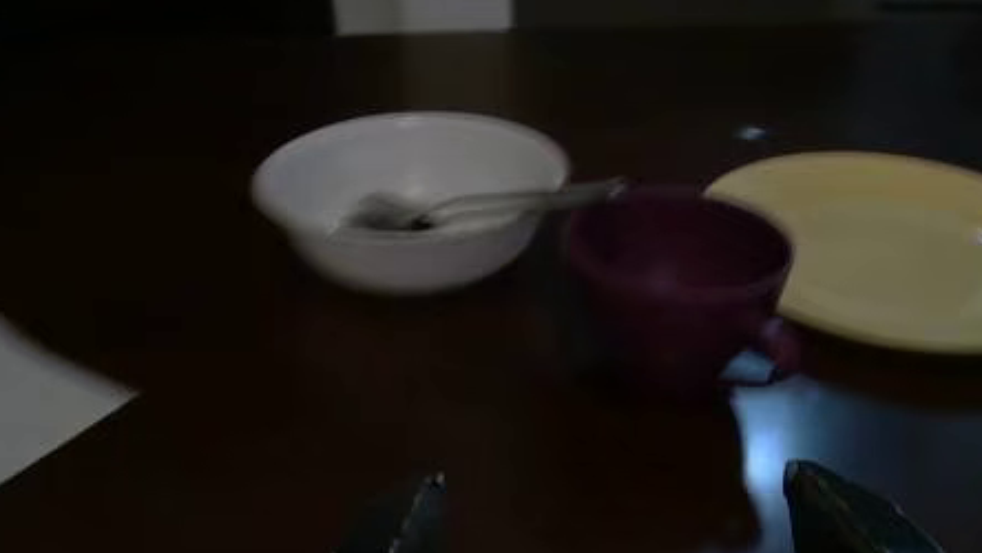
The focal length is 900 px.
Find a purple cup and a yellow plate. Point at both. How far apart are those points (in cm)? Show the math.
Purple cup: at (680, 270), depth ≈ 40.2 cm
Yellow plate: at (921, 255), depth ≈ 47.0 cm
Difference in the image plane ≈ 13.8 cm
Depth difference = 47.0 − 40.2 = 6.8 cm
Distance = √(difference in the image plane² + depth difference²) = √(13.8² + 6.8²) = 15.4 cm
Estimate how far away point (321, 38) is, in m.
0.810
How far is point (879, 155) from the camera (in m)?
0.539
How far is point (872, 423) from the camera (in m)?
0.360
